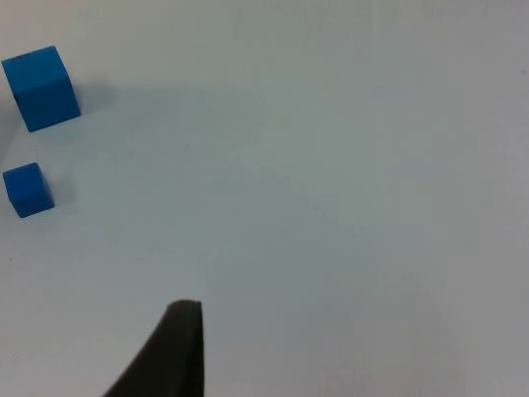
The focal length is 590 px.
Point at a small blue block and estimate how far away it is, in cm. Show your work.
Pixel: (29, 195)
Endpoints: (20, 167), (35, 213)
Size in pixels = √((35 − 20)² + (213 − 167)²) = 48 px
Physical size ≈ 3.8 cm
Distance = focal length × physical size / size in pixels = 590 × 3.8 / 48 = 46.7 cm
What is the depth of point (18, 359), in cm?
40.6
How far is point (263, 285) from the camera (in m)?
0.43
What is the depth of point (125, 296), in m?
0.43
